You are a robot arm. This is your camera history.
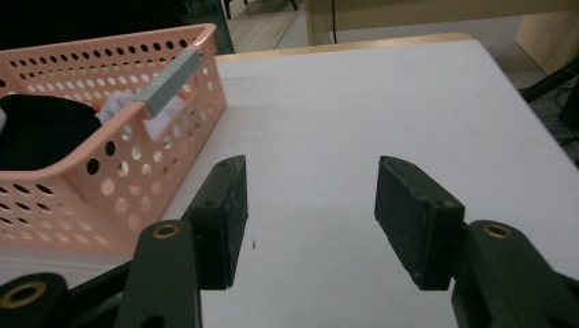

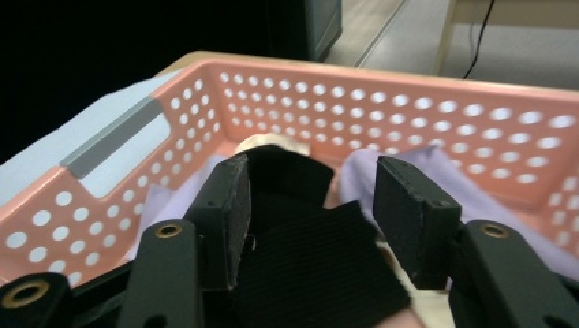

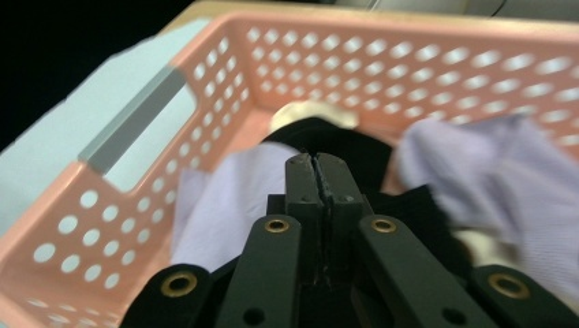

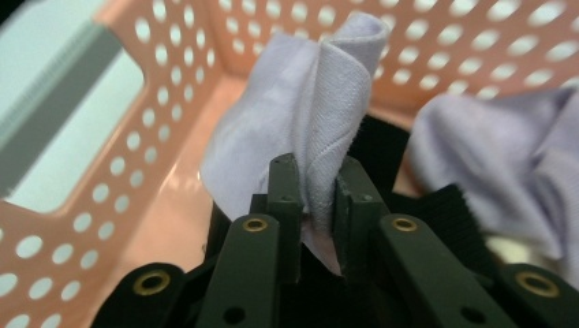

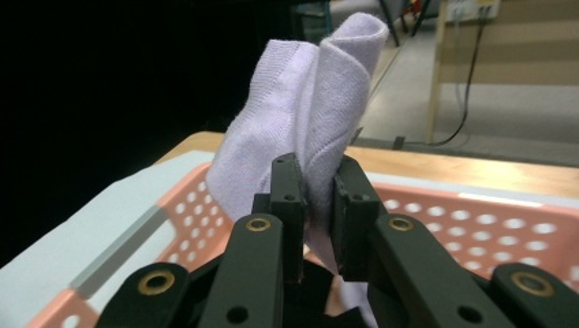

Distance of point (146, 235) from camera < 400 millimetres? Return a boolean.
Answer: True
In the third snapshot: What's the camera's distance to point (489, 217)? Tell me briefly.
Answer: Approximately 155 millimetres.
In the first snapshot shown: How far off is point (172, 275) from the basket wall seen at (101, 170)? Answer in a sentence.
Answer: The distance is about 135 millimetres.
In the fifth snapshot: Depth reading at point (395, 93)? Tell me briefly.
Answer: Estimated at 2035 millimetres.
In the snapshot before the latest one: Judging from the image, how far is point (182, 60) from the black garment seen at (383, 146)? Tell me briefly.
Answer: 121 millimetres
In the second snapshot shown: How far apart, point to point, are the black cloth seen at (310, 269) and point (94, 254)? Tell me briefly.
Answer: Close to 149 millimetres.
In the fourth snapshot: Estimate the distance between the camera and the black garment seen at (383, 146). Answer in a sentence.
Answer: That's 144 millimetres.
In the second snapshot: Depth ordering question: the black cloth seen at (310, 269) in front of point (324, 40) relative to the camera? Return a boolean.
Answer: True
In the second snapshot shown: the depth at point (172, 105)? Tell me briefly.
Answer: Roughly 240 millimetres from the viewpoint.
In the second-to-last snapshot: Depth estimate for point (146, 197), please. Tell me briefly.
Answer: Approximately 167 millimetres.
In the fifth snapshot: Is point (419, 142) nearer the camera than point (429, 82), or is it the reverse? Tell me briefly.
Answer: Point (419, 142), I think.
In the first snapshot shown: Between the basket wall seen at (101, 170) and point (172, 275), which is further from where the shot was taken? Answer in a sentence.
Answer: My answer is the basket wall seen at (101, 170).
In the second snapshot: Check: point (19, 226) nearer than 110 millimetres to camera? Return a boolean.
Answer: False
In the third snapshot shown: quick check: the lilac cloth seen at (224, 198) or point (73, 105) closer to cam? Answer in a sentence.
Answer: The lilac cloth seen at (224, 198) is nearer the lens.
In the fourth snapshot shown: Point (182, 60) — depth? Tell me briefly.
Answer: 169 millimetres, roughly.
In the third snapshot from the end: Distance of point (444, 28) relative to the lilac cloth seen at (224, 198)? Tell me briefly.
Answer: Best guess: 157 millimetres.
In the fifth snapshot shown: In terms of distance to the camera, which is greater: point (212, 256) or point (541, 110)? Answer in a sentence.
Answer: Point (541, 110) is more distant.
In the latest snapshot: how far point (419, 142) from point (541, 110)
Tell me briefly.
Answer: Around 695 millimetres, point to point.
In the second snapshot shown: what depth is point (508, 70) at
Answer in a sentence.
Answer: The camera is 1495 millimetres from point (508, 70).
